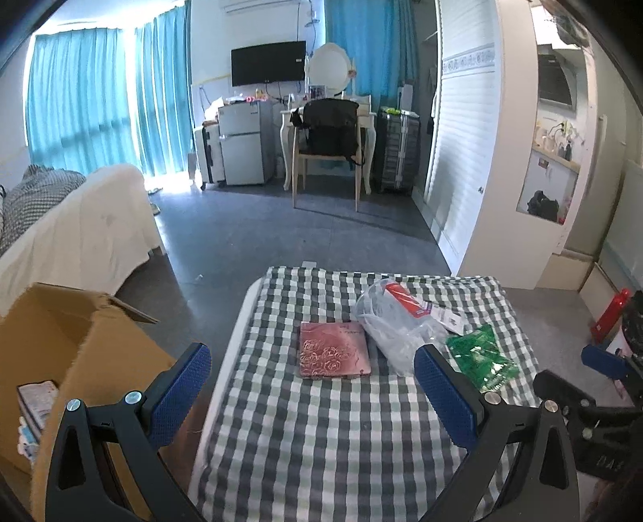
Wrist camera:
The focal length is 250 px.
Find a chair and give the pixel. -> x=325, y=156
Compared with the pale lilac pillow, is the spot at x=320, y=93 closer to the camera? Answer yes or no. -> I can't spot any pale lilac pillow.
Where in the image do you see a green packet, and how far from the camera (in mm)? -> x=482, y=359, 213 millimetres
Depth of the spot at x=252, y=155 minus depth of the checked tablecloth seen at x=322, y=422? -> Behind the checked tablecloth seen at x=322, y=422, at a greater camera distance, sits the spot at x=252, y=155, by 1806 millimetres.
